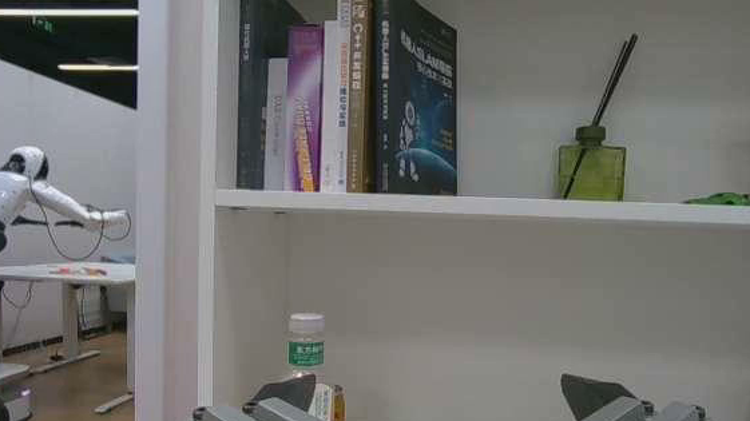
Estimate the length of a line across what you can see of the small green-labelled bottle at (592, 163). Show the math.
Real size: about 9.0 cm
Edge pixels: (558, 163), (625, 163)
Apparent size = 625 - 558 = 67 px
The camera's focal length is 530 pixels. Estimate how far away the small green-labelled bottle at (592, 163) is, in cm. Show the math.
Distance = focal length * real size / apparent size = 530 * 9.0 / 67 = 71.2 cm
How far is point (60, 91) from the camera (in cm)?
387.1
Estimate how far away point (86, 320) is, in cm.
470.8
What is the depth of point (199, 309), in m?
0.573
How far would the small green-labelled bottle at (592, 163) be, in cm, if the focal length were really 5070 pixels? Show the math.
Distance = focal length * real size / apparent size = 5070 * 9.0 / 67 = 681.0 cm
